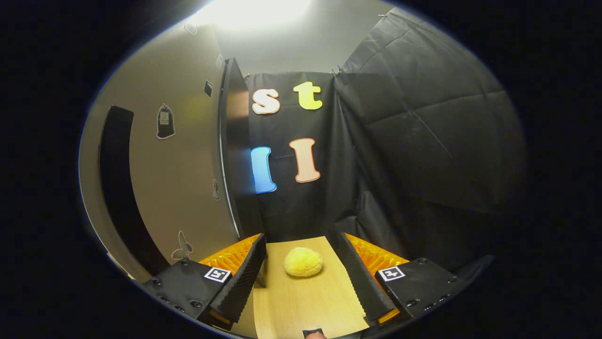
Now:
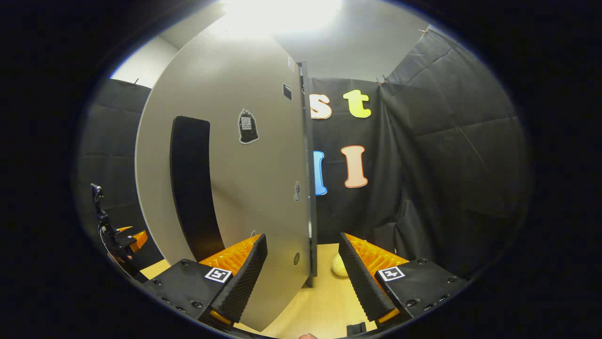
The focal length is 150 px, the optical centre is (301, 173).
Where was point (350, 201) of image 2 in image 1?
[304, 196]
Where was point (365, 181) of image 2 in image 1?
[317, 174]
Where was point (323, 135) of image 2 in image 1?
[270, 130]
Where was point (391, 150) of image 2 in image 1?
[343, 141]
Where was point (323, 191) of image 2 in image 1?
[272, 187]
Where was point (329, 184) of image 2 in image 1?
[278, 180]
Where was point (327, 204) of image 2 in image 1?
[278, 200]
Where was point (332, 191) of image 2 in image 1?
[281, 187]
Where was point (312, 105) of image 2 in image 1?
[259, 100]
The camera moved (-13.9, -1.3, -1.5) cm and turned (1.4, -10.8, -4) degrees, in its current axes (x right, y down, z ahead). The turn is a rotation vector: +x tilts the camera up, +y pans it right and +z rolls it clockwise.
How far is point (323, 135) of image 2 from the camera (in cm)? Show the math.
Same point in image 1: (270, 130)
Lens distortion: too large to triangulate
Depth by eye ≈ 91.8 cm
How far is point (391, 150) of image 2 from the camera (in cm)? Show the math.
Same point in image 1: (343, 141)
Lens distortion: too large to triangulate
Depth by eye ≈ 85.1 cm
